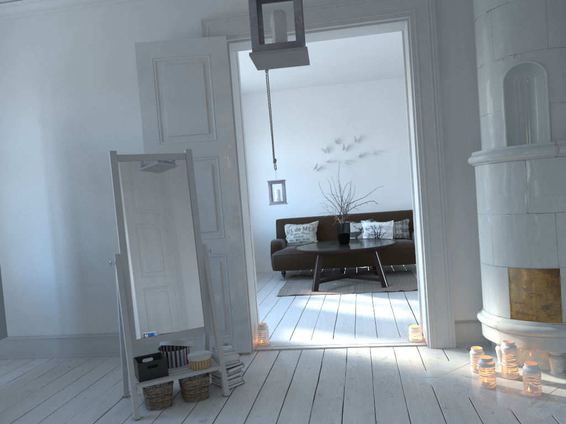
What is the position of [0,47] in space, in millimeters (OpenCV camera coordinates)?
(-2258, -1385, 3915)

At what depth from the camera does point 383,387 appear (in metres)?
2.85

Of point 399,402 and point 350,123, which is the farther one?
point 350,123

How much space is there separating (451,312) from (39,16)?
3852 mm

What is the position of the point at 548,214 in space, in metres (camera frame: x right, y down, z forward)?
(1.50, -0.04, 2.77)

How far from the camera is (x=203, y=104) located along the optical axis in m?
3.56

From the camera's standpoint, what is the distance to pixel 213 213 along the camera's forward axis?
3.60 metres

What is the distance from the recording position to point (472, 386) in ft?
9.08

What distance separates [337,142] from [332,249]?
234cm

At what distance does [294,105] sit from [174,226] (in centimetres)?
499

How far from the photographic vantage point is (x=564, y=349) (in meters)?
2.79

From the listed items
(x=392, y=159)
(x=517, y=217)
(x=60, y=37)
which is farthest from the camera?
(x=392, y=159)

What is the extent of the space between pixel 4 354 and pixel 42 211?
1.24 meters

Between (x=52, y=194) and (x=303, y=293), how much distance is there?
298cm

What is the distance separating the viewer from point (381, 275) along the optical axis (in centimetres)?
581

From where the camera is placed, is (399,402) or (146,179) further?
(146,179)

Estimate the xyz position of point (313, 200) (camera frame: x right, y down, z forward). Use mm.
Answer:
(475, -323, 7587)

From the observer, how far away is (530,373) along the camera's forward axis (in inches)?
101

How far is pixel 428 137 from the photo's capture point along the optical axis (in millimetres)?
3405

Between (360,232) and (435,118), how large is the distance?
3715 millimetres

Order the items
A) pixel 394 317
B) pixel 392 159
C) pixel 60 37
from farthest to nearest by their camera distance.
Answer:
pixel 392 159 → pixel 394 317 → pixel 60 37

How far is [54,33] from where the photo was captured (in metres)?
3.84

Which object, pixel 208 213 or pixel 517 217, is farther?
pixel 208 213
